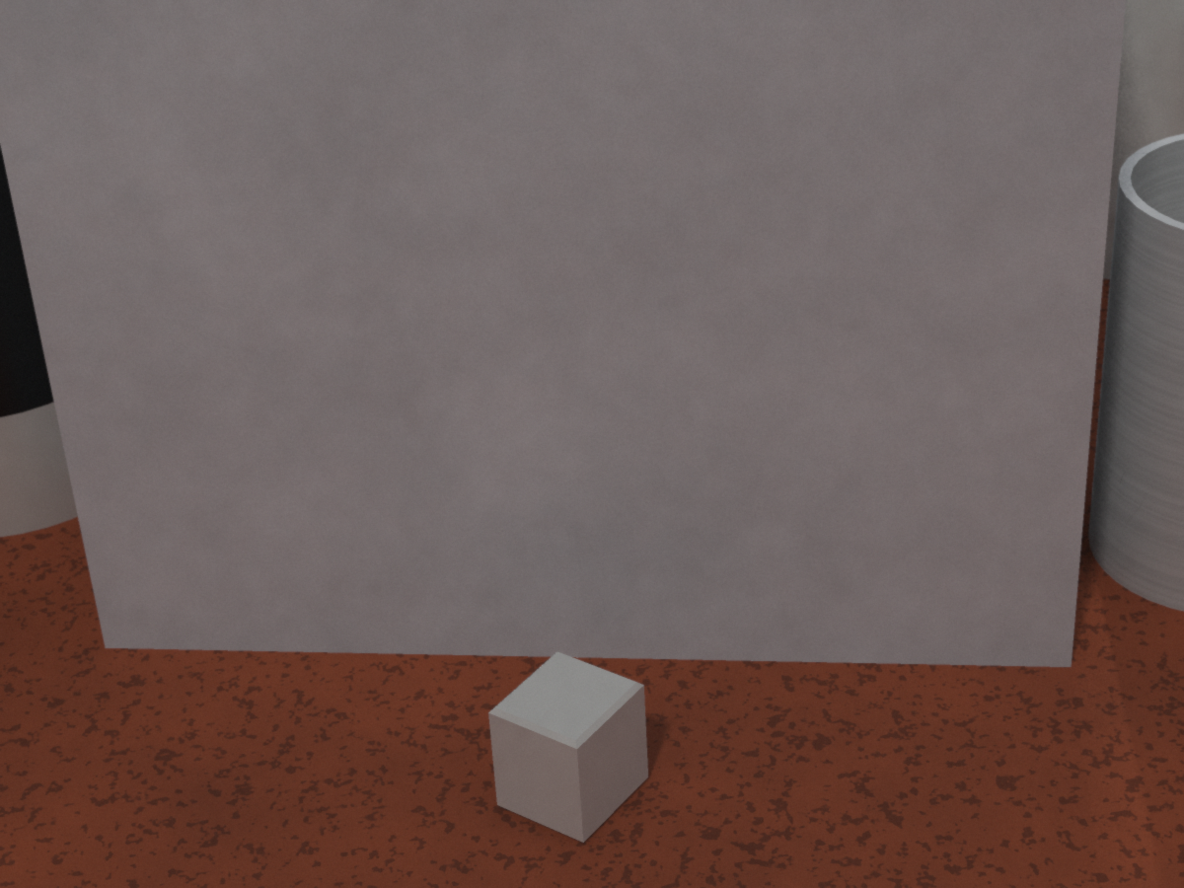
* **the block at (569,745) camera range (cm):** 50
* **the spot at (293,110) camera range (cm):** 50
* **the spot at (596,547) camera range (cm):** 56
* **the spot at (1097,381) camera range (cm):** 69
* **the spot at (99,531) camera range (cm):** 57
